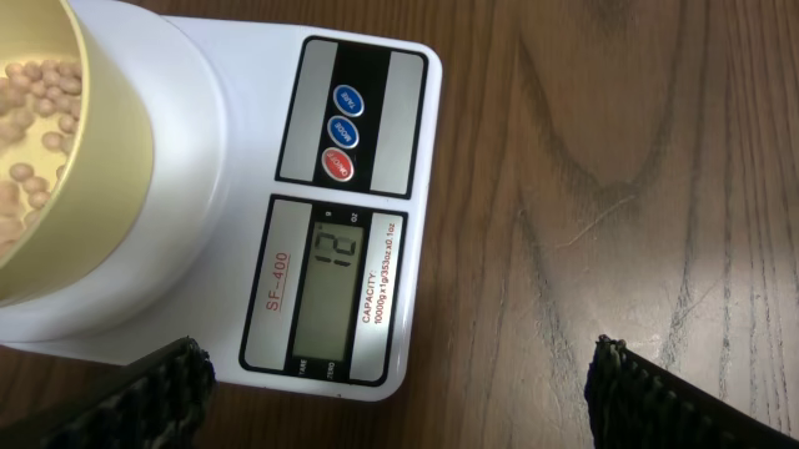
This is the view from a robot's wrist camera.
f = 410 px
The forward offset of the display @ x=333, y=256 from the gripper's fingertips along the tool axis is 7cm.
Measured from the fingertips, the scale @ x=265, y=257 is 8cm away.
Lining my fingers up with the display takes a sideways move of 3cm left.
